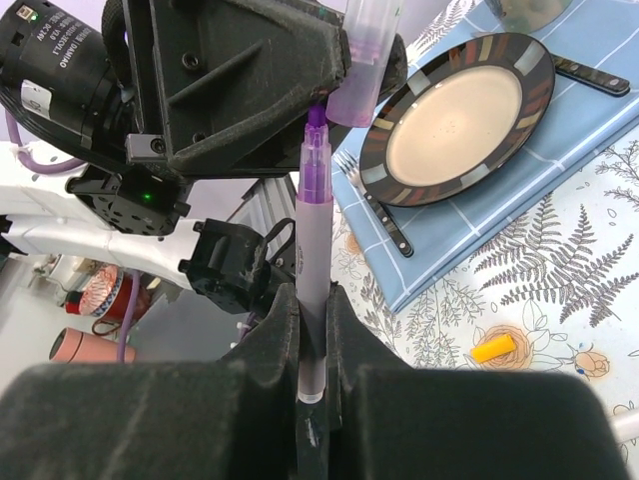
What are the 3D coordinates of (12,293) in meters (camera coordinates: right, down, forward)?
(-1.500, 0.239, 1.893)

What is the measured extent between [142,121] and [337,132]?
8.1 cm

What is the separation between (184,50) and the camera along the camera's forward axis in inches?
5.58

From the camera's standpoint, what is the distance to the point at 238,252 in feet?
1.327

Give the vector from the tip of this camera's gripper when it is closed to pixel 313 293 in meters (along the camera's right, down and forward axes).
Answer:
(-0.001, -0.004, -0.028)

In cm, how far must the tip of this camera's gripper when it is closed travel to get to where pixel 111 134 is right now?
17.2

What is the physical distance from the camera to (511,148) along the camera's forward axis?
340 mm

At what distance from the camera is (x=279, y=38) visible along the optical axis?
0.105 meters

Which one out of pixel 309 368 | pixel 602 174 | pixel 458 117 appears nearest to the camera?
pixel 309 368

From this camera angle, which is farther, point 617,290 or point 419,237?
point 419,237

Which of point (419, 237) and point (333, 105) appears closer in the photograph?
point (333, 105)

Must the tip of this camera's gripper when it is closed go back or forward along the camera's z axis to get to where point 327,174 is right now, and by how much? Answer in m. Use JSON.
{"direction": "back", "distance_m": 0.041}

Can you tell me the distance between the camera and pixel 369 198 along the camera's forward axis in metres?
0.470

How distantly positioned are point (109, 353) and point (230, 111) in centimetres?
72.3

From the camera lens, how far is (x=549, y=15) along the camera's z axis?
41.0 cm

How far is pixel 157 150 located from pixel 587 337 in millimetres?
284

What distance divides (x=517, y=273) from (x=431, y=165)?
0.517ft

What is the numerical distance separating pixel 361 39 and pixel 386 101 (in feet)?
1.464

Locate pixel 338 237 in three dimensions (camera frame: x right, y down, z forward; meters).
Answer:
(0.024, -0.009, 0.497)

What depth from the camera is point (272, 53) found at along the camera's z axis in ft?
0.357

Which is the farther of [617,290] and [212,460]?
[617,290]

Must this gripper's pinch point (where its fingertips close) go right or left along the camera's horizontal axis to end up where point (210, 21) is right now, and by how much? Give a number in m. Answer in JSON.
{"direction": "left", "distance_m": 0.037}

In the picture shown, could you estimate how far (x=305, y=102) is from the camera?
9.9 cm

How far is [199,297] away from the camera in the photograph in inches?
27.49

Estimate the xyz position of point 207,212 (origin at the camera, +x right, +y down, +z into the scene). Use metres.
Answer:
(-0.215, -0.061, 0.748)

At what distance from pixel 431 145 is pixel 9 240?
1.510ft

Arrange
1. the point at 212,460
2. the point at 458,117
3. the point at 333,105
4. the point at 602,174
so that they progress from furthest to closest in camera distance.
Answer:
1. the point at 458,117
2. the point at 602,174
3. the point at 333,105
4. the point at 212,460
